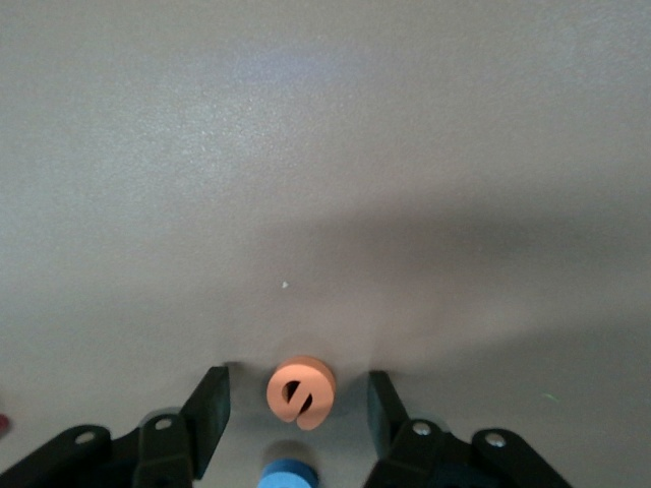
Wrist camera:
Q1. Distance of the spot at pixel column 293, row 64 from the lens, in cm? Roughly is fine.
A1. Depth: 14 cm.

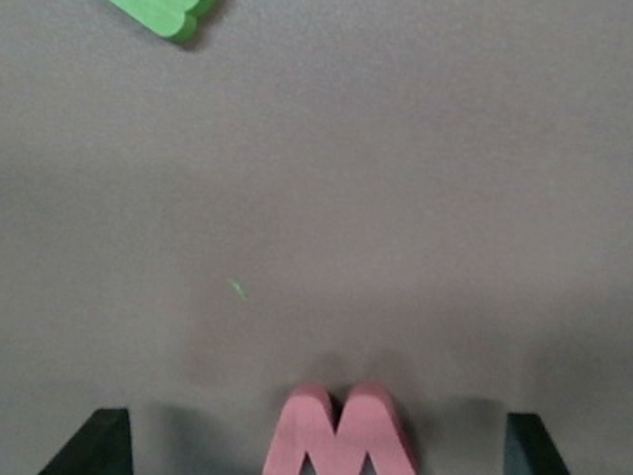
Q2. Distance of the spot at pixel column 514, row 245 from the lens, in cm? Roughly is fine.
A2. Depth: 15 cm.

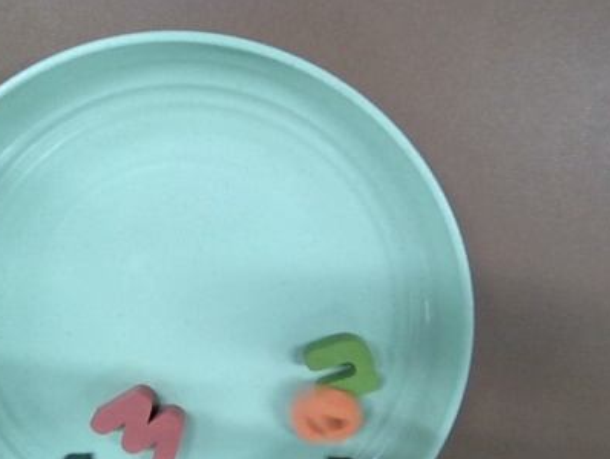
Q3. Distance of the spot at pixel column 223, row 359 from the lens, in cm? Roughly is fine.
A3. Depth: 22 cm.

